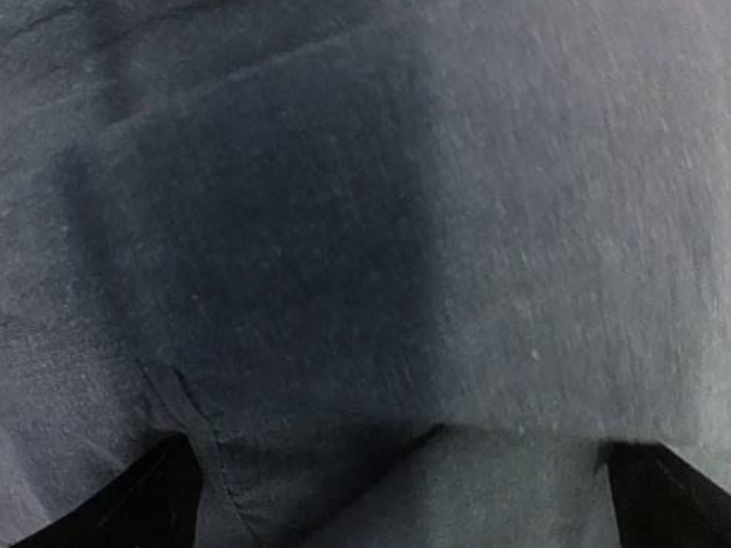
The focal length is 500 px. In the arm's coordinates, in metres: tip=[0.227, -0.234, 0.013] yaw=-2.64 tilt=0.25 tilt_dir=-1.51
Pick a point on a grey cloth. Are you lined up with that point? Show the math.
Grey cloth: at (326, 155)
Spot straight below the gripper: (404, 466)
Offset right in the picture ~ -0.011 m
Offset up in the picture ~ 0.063 m
Picture right, in the arm's axes = (cos(yaw), sin(yaw)) = (cos(-2.64), sin(-2.64)) = (-0.877, -0.481)
Picture up, in the arm's axes = (-sin(yaw), cos(yaw)) = (0.481, -0.877)
Move = offset right * picture right + offset up * picture up = -0.011 * (-0.877, -0.481) + 0.063 * (0.481, -0.877) = (0.040, -0.050) m
Target = tip + move = (0.227, -0.234) + (0.040, -0.050) = (0.267, -0.284) m
Length of the move = sqrt(0.040**2 + (-0.050)**2) = 0.064 m
Lined up (within 0.02 m)? 0.064 >= 0.02, so no
